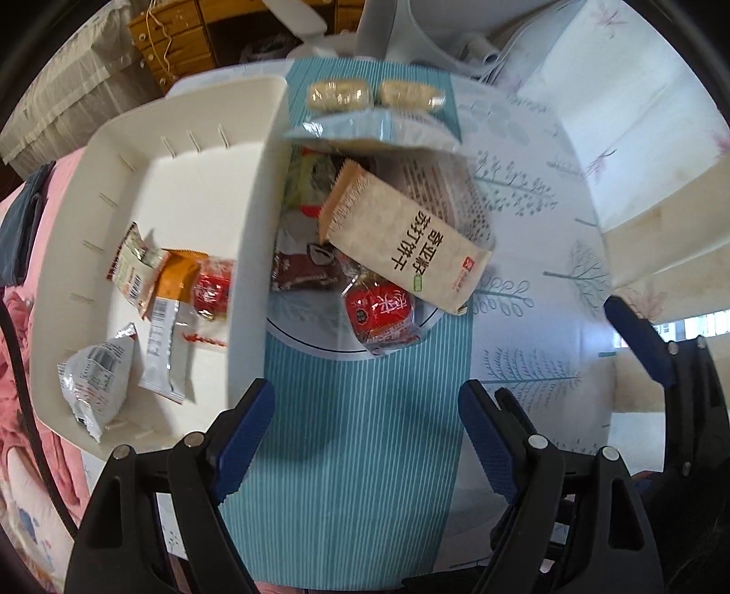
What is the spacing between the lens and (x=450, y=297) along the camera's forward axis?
0.648 ft

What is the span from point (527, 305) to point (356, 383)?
0.18 m

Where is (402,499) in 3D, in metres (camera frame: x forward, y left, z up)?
(0.205, -0.034, -0.166)

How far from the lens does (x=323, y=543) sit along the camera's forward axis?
0.19m

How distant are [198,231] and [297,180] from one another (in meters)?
0.11

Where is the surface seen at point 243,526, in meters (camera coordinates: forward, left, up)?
(0.188, 0.113, -0.204)

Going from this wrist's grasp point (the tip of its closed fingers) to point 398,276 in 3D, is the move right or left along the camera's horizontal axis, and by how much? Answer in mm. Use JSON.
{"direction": "right", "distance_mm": 24}

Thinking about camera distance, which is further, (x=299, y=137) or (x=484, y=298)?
(x=484, y=298)

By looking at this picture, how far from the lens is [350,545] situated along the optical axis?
19.3cm

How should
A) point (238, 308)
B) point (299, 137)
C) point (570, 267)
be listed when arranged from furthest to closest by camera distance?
point (570, 267)
point (299, 137)
point (238, 308)

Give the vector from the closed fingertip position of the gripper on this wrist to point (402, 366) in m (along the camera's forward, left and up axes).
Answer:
(0.095, -0.032, -0.012)

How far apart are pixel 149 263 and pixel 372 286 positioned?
0.675ft

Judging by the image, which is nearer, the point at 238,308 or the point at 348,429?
the point at 238,308

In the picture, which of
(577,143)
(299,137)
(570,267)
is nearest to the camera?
(299,137)

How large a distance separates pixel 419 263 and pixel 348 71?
317 mm

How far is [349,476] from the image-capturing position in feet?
0.68

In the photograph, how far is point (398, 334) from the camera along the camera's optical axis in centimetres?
20.4

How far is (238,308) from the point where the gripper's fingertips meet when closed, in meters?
0.08

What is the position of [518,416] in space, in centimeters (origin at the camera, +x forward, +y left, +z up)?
(9.5, -6.2, -4.3)

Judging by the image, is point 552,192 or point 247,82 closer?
point 247,82

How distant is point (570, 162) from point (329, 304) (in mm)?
401

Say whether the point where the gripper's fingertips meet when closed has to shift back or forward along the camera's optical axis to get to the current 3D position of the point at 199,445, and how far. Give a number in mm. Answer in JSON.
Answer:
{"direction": "back", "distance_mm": 60}

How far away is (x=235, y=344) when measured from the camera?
14.2cm

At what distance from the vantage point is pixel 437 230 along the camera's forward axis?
190 mm

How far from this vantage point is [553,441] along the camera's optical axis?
0.731 ft

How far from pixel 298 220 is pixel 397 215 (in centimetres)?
8.9

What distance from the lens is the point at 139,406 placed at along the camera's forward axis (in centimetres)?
19.7
